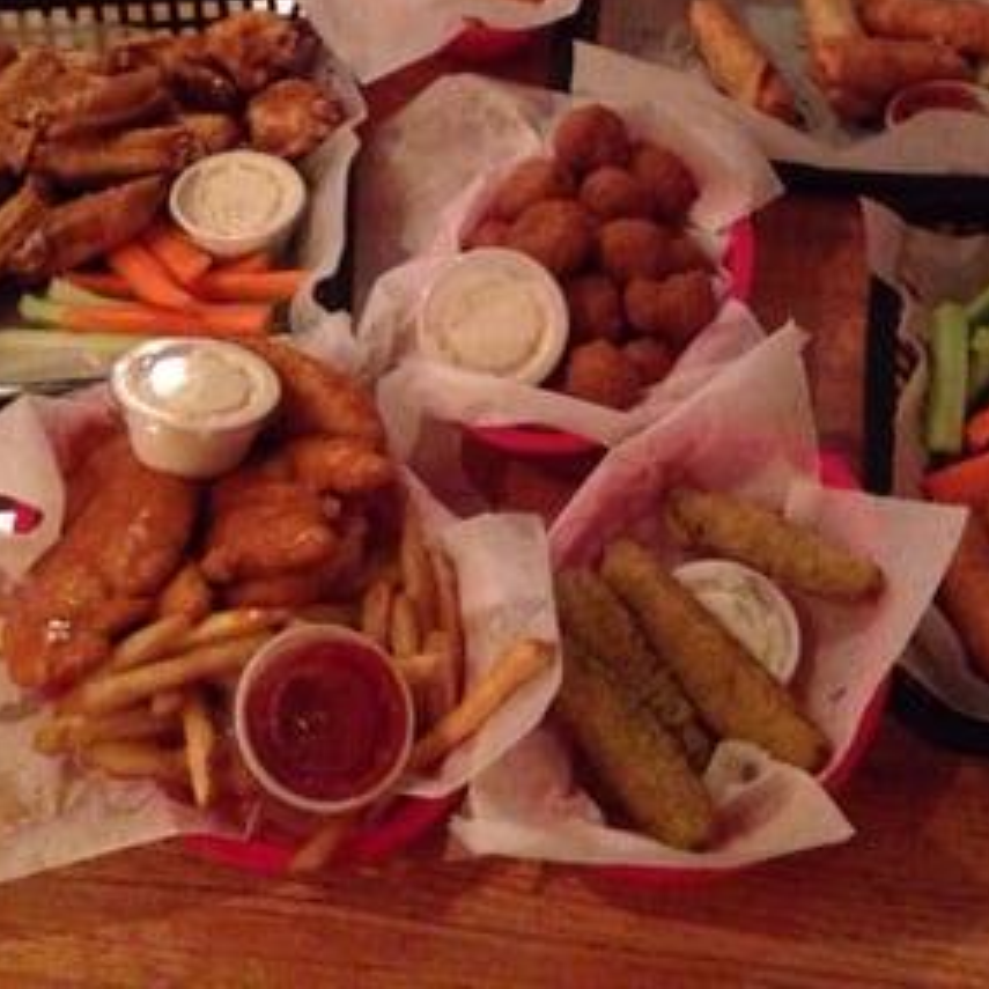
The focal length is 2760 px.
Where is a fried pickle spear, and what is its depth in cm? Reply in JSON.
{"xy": [713, 661], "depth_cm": 102.8}
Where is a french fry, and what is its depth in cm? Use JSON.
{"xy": [161, 674], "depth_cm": 98.1}
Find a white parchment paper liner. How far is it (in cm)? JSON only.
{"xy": [95, 806], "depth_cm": 98.5}
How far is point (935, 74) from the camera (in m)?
1.331
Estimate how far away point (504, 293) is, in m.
1.176
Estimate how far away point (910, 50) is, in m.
1.331
